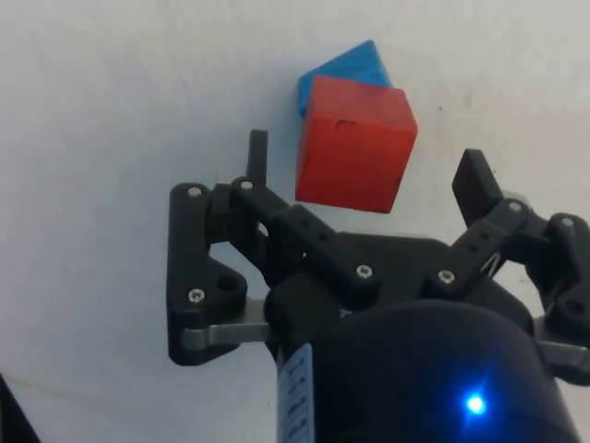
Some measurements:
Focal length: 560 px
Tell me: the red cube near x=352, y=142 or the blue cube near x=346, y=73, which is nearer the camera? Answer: The red cube.
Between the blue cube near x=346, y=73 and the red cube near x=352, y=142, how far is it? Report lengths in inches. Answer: 3.0 in.
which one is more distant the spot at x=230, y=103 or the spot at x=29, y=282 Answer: The spot at x=29, y=282.
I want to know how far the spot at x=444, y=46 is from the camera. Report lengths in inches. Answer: 13.2 in.
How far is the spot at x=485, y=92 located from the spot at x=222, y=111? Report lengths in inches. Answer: 6.5 in.
